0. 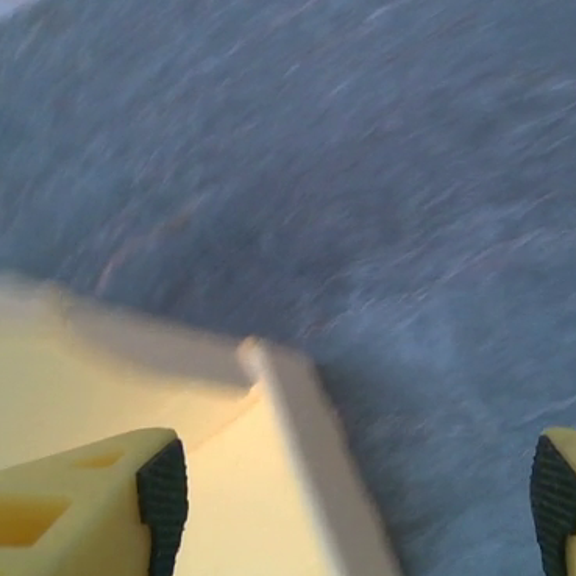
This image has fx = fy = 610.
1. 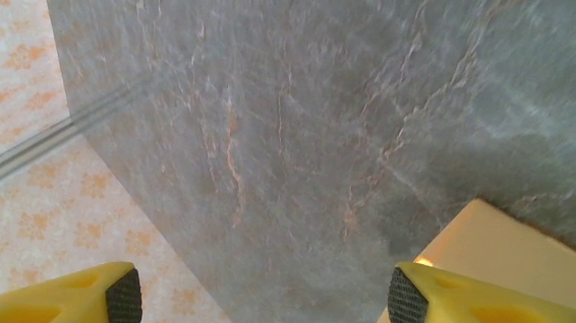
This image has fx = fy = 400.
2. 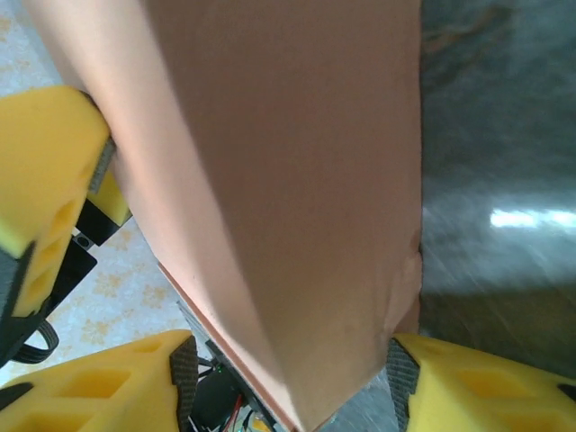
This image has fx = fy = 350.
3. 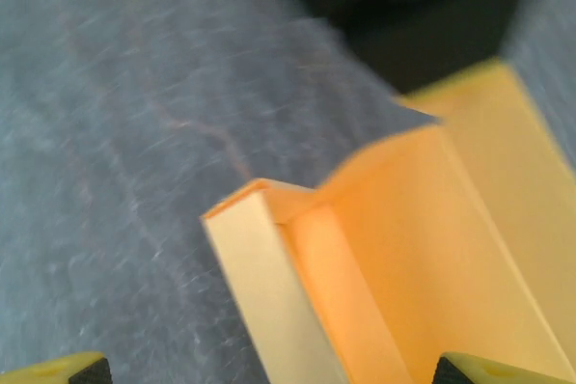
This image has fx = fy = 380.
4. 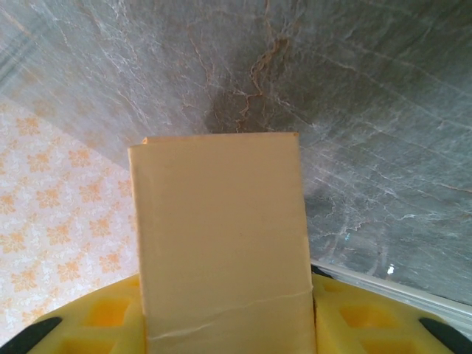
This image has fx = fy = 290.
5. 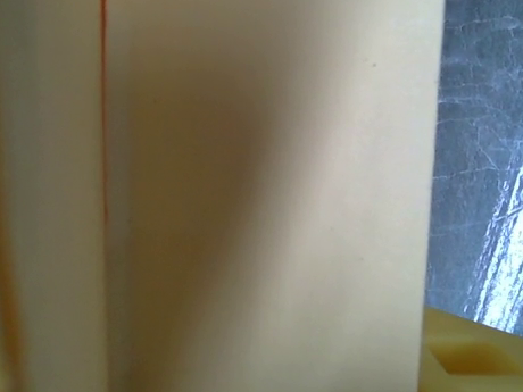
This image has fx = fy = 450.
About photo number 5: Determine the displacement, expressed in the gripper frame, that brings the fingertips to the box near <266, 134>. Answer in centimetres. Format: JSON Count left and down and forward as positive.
{"left_cm": -0.1, "down_cm": -5.0, "forward_cm": -2.1}
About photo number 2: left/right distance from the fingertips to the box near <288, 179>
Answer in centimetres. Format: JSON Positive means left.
{"left_cm": 0.1}
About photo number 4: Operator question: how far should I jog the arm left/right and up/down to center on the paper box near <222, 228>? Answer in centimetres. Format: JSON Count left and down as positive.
{"left_cm": 0.4, "down_cm": -3.2}
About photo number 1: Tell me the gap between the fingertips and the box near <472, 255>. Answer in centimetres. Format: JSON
{"answer_cm": 8.7}
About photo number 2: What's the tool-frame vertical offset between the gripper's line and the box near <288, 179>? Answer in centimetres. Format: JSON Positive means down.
{"down_cm": -5.2}
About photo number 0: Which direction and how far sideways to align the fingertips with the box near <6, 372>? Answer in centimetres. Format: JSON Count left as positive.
{"left_cm": 10.5}
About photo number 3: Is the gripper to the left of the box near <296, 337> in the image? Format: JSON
{"answer": true}
